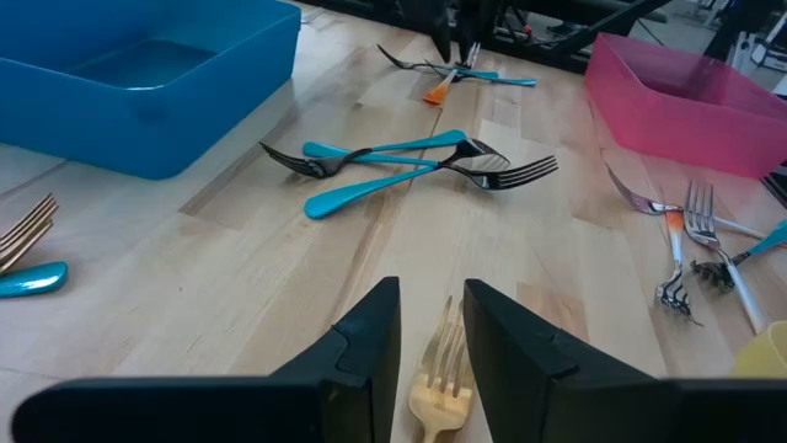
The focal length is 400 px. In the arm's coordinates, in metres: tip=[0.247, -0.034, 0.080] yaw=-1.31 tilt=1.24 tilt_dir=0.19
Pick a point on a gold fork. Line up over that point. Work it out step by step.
Gold fork: pixel (444, 380)
Spot straight below the gripper: (377, 440)
Error right in the image ≈ 0.032 m
Error up in the image ≈ 0.030 m
Image right, in the arm's axes = (cos(yaw), sin(yaw)) = (cos(-1.31), sin(-1.31)) = (0.258, -0.966)
Image up, in the arm's axes = (-sin(yaw), cos(yaw)) = (0.966, 0.258)
Move = error right × image right + error up × image up = 0.032 × (0.258, -0.966) + 0.030 × (0.966, 0.258) = (0.037, -0.023) m
Target = tip + move = (0.247, -0.034) + (0.037, -0.023) = (0.284, -0.057) m
Distance to move = √(0.037² + (-0.023)²) = 0.044 m
Already lined up (within 0.02 m)? 0.044 ≥ 0.02, so no
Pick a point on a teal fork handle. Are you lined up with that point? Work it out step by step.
Teal fork handle: pixel (324, 203)
Spot straight below the gripper: (377, 440)
Error right in the image ≈ -0.044 m
Error up in the image ≈ 0.148 m
Image right, in the arm's axes = (cos(yaw), sin(yaw)) = (cos(-1.31), sin(-1.31)) = (0.258, -0.966)
Image up, in the arm's axes = (-sin(yaw), cos(yaw)) = (0.966, 0.258)
Move = error right × image right + error up × image up = -0.044 × (0.258, -0.966) + 0.148 × (0.966, 0.258) = (0.132, 0.081) m
Target = tip + move = (0.247, -0.034) + (0.132, 0.081) = (0.379, 0.047) m
Distance to move = √(0.132² + 0.081²) = 0.155 m
Lined up (within 0.02 m)? 0.155 ≥ 0.02, so no
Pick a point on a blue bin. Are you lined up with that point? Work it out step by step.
Blue bin: pixel (135, 75)
Spot straight below the gripper: (377, 440)
Error right in the image ≈ -0.249 m
Error up in the image ≈ 0.314 m
Image right, in the arm's axes = (cos(yaw), sin(yaw)) = (cos(-1.31), sin(-1.31)) = (0.258, -0.966)
Image up, in the arm's axes = (-sin(yaw), cos(yaw)) = (0.966, 0.258)
Move = error right × image right + error up × image up = -0.249 × (0.258, -0.966) + 0.314 × (0.966, 0.258) = (0.239, 0.322) m
Target = tip + move = (0.247, -0.034) + (0.239, 0.322) = (0.486, 0.288) m
Distance to move = √(0.239² + 0.322²) = 0.401 m
Lined up (within 0.02 m)? 0.401 ≥ 0.02, so no
